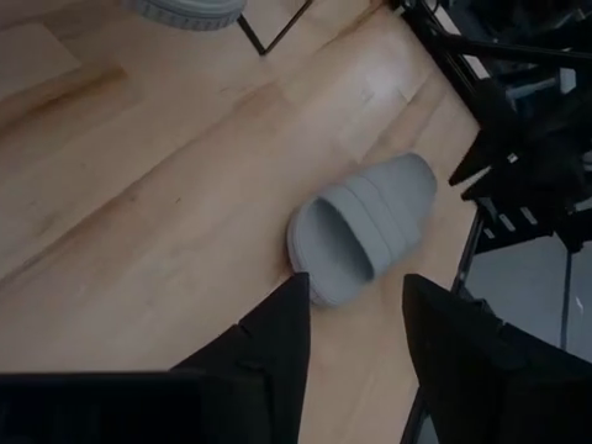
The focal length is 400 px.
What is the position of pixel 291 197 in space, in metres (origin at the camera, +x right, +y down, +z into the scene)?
(-0.004, -0.024, 0.404)

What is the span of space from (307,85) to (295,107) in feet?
0.143

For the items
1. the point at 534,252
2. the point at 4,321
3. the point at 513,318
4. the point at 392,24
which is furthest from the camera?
the point at 534,252

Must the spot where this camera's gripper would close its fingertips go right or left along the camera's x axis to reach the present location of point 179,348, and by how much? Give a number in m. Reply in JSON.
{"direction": "left", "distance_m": 0.102}

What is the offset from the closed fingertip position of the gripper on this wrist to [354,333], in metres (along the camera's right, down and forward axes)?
(0.042, 0.092, 0.287)

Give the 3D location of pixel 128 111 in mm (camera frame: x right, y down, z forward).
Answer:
(-135, -89, 331)

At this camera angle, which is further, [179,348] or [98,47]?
[98,47]

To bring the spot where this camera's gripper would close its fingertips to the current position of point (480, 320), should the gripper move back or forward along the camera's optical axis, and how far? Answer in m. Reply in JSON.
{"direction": "back", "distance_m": 0.035}

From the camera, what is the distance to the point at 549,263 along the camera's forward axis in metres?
2.858

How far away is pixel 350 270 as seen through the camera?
1.245 ft

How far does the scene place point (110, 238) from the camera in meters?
0.292

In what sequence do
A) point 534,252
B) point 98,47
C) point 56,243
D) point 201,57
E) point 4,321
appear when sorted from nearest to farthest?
point 4,321 → point 56,243 → point 98,47 → point 201,57 → point 534,252

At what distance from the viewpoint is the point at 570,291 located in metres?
2.925

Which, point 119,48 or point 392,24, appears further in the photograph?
point 392,24

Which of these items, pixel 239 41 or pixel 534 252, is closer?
pixel 239 41

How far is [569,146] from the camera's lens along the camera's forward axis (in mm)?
385

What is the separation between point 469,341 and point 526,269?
299.3 cm

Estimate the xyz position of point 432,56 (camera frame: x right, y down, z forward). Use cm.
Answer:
(24.5, -29.8, 70.2)

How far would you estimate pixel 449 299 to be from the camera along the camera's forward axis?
8.3 centimetres

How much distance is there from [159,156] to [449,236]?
15.71 inches

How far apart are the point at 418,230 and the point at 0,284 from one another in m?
0.344

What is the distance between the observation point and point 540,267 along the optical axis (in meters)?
2.756

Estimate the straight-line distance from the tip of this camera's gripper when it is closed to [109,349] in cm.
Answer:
22.2

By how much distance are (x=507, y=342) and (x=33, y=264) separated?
28.0cm

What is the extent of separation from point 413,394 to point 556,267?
313.2 cm

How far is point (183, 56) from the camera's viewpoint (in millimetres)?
381

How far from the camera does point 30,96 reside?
0.291 m
